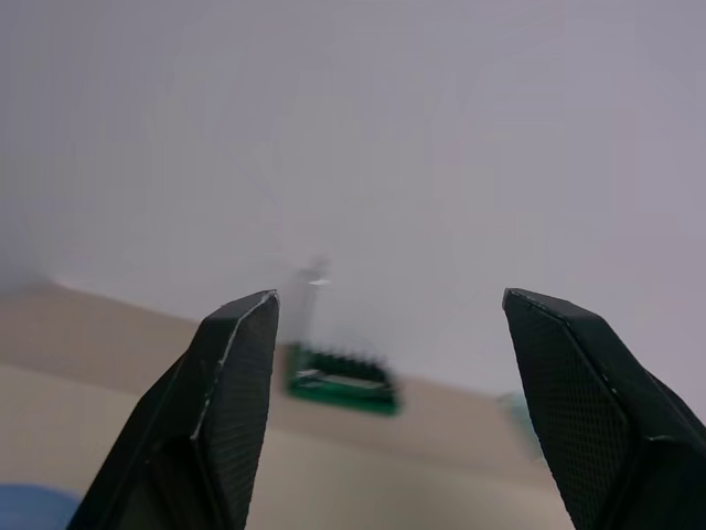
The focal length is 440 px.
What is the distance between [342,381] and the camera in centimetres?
56.1

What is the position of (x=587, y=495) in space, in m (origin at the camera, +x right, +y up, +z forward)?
(0.037, -0.036, 0.067)

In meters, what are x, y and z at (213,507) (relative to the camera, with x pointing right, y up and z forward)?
(-0.020, -0.035, 0.062)

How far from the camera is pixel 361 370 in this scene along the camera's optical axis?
1.979ft

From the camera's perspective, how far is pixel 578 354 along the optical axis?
0.228 feet

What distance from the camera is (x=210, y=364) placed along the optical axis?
6.6cm

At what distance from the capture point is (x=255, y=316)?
84 millimetres

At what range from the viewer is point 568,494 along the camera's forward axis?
7.3cm

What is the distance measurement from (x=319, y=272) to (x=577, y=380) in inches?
21.06

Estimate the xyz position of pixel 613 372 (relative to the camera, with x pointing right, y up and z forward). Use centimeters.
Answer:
(3.9, -1.6, 6.4)

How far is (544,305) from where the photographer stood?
8.4cm

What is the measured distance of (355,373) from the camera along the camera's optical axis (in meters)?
0.588

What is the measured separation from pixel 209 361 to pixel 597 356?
6.0 centimetres

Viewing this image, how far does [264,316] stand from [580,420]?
61 millimetres

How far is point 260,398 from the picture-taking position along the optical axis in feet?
0.282

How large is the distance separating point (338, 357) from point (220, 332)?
560mm

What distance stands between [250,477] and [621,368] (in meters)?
0.064
